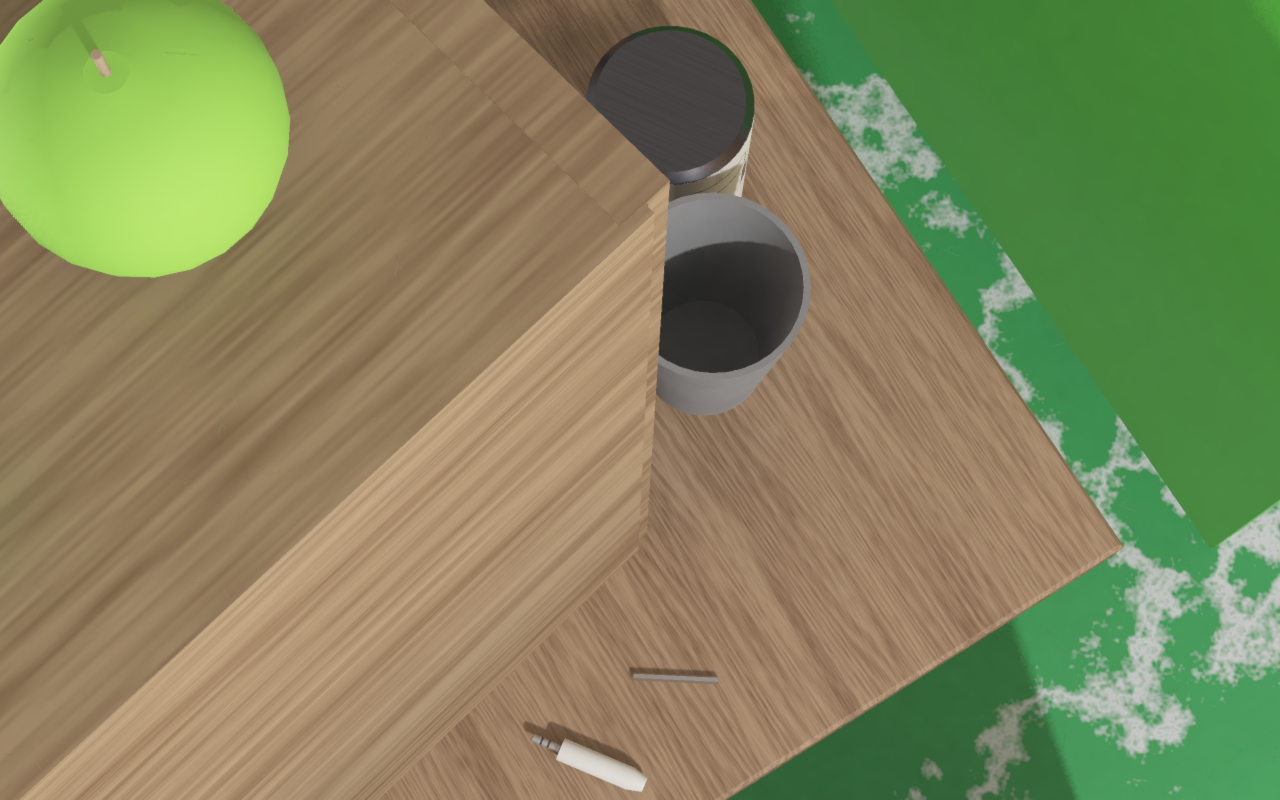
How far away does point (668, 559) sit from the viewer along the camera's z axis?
103.8cm

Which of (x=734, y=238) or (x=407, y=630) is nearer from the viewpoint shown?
(x=407, y=630)

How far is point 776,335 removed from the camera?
1.013 metres

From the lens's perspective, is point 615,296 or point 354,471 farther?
point 615,296

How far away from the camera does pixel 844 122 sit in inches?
72.24

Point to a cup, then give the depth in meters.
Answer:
[726, 300], 1.060 meters

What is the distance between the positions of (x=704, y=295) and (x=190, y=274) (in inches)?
19.94

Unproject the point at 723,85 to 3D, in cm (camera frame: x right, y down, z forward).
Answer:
(3.6, -13.7, 97.9)

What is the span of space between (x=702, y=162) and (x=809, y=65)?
0.901m

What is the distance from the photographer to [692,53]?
98.3 centimetres

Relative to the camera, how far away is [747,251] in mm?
1002

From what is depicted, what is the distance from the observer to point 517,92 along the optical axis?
588 mm

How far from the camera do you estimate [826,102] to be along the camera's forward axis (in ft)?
6.034

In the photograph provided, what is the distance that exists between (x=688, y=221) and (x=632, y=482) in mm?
152

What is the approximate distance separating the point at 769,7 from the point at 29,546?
1376mm

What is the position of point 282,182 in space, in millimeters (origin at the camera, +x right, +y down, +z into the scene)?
(-93, -56, 582)

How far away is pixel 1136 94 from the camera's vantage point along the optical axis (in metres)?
1.418

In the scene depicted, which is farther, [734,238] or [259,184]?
[734,238]
